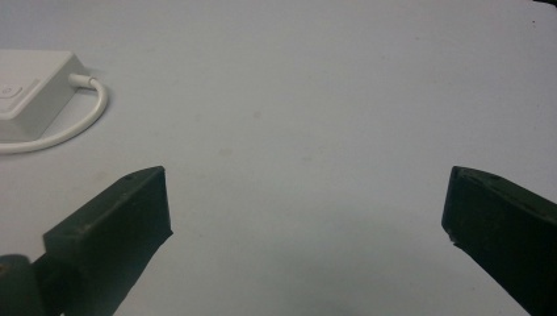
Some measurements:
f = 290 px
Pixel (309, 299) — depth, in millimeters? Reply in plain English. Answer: From where the picture was taken, pixel (309, 299) is about 145 millimeters away.
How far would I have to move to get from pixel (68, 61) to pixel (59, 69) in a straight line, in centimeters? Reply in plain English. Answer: From pixel (68, 61) to pixel (59, 69) it is 1.3 centimeters.
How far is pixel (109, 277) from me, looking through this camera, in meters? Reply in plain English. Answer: Pixel (109, 277) appears at a camera distance of 0.066 meters.
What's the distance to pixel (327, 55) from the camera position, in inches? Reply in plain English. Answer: Pixel (327, 55) lies at roughly 11.2 inches from the camera.
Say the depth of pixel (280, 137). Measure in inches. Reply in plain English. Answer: Along the camera's viewing axis, pixel (280, 137) is 8.5 inches out.
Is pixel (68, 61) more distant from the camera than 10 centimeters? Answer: Yes
